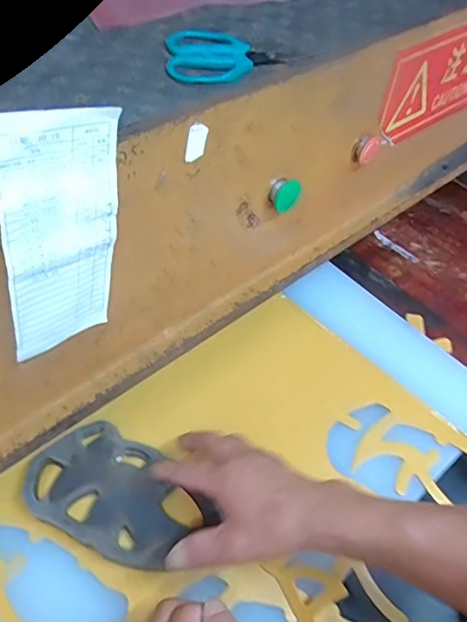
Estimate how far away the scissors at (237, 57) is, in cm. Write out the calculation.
Edges: (169, 55), (295, 60)
Real size parallel to the image plane ≈ 12.7 cm
Size in the image = √((295 − 169)² + (60 − 55)²) = 126 px
Focal length ≈ 500 px
Distance from the camera = focal length × real size ÷ size in the image = 500 × 12.7 ÷ 126 = 50.4 cm
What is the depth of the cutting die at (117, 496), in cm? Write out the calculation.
Edges: (41, 452), (186, 536)
Real size parallel to the image plane ≈ 16.9 cm
Size in the image = √((186 − 41)² + (536 − 452)²) = 168 px
Distance from the camera = focal length × real size ÷ size in the image = 500 × 16.9 ÷ 168 = 50.3 cm
